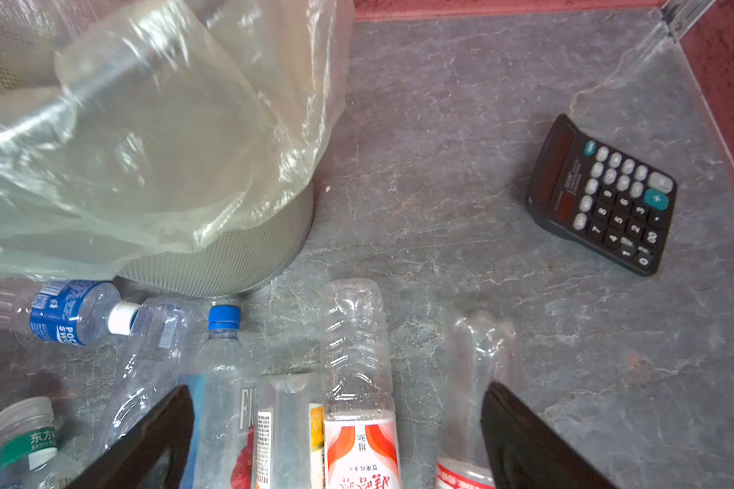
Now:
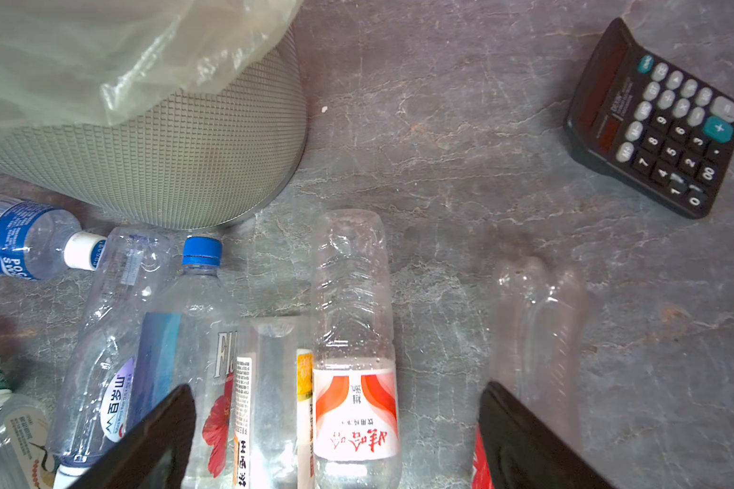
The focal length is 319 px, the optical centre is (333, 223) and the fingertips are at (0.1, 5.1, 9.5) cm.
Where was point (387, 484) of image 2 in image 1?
out of view
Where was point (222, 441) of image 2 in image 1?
out of view
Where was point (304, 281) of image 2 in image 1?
[314, 341]
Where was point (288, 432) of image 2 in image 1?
[304, 480]
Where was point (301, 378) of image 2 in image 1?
[314, 430]
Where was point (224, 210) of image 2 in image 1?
[245, 280]
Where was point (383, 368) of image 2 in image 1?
[384, 418]
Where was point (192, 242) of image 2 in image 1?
[216, 309]
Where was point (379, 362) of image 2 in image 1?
[380, 413]
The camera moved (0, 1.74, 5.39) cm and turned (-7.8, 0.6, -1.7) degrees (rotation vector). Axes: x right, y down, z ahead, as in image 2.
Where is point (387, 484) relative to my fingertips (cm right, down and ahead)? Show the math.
Same point in image 1: out of view, so can't triangulate
Estimated depth ≈ 20.3 cm
Right of the camera ≈ 3.4 cm
Down from the camera ≈ 15.5 cm
From the fingertips = (right, down, depth) - fingertips = (3.4, 15.5, 20.3) - (0.1, 5.1, 9.5) = (3.3, 10.4, 10.8) cm
Between the fingers? no
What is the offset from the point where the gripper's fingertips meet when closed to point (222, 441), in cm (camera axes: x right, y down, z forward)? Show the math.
Same point in image 1: out of view, so can't triangulate
Estimated depth ≈ 23.4 cm
Right of the camera ≈ -8.1 cm
Down from the camera ≈ 14.9 cm
From the fingertips = (right, down, depth) - fingertips = (-8.1, 14.9, 23.4) - (0.1, 5.1, 9.5) = (-8.2, 9.8, 13.9) cm
Between the fingers? no
